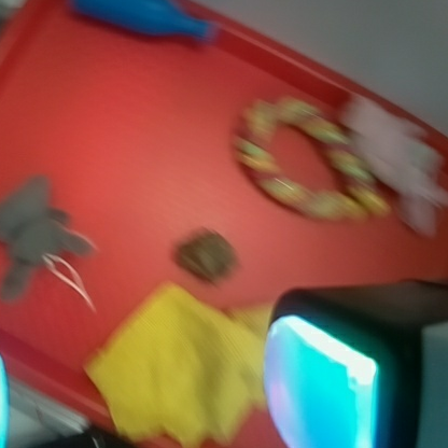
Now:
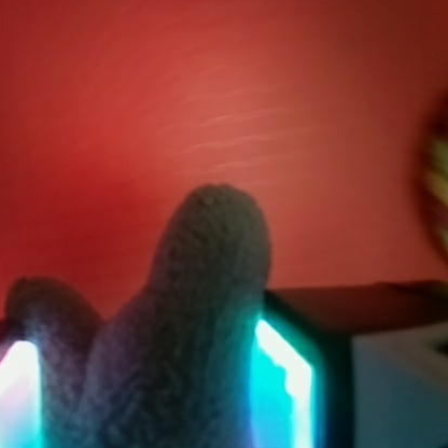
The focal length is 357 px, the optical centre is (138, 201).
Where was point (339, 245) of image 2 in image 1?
[267, 220]
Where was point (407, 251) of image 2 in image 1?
[316, 225]
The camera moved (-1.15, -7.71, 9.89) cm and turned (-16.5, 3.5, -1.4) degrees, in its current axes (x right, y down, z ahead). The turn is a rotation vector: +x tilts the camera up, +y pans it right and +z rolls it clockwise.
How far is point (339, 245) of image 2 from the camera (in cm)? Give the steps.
Match in image 1: (267, 220)
Lens distortion: too large to triangulate
Depth by eye ≈ 15.4 cm
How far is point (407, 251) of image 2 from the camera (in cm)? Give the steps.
Match in image 1: (316, 225)
Lens distortion: too large to triangulate
Depth by eye ≈ 15.8 cm
